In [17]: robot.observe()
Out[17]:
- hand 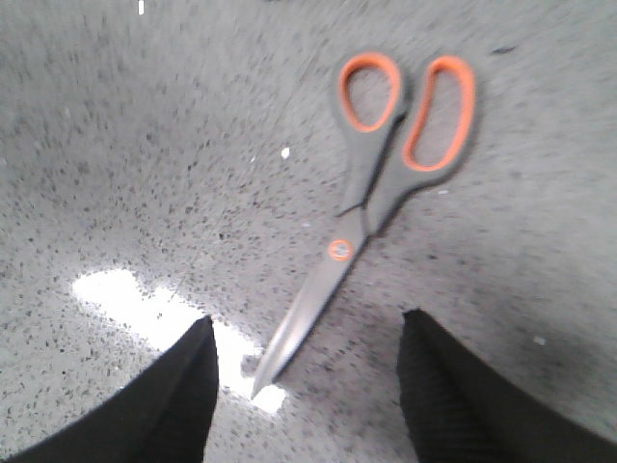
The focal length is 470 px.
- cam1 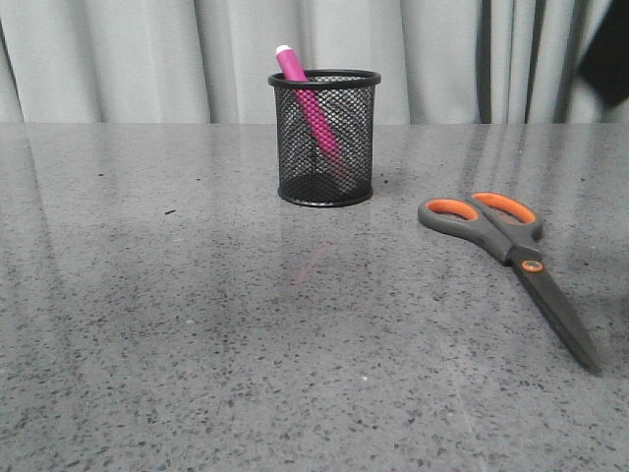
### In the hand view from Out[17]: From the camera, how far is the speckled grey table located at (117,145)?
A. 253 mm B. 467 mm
A

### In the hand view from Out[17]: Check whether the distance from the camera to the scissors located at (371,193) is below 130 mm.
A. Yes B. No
B

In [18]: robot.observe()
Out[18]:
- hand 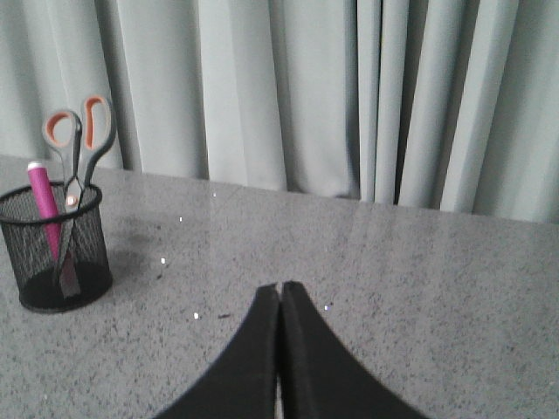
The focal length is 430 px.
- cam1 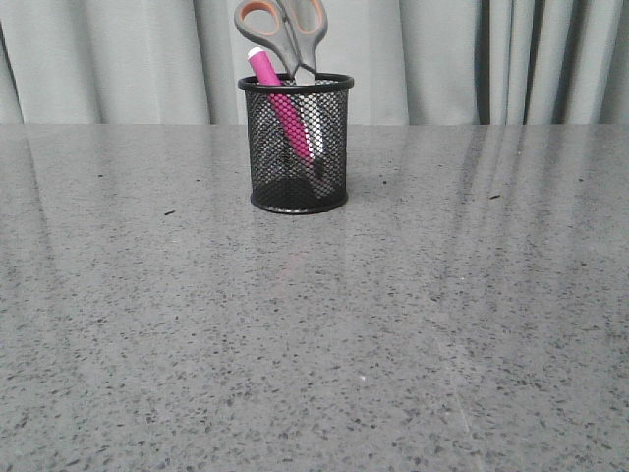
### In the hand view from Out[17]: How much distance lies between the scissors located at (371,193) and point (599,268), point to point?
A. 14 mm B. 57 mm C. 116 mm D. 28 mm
C

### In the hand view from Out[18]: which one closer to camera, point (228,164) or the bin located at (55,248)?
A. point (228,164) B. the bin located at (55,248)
B

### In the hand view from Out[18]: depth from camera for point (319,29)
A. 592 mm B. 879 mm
A

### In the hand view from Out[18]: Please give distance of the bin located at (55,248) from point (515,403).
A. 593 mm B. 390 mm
B

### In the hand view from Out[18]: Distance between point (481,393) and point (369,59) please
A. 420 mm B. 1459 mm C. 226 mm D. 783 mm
A

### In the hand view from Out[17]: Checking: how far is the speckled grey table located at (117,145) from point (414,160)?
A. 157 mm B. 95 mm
A

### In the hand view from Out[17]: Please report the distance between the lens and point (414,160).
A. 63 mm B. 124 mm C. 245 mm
C

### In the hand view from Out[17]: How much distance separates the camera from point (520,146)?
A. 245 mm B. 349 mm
A

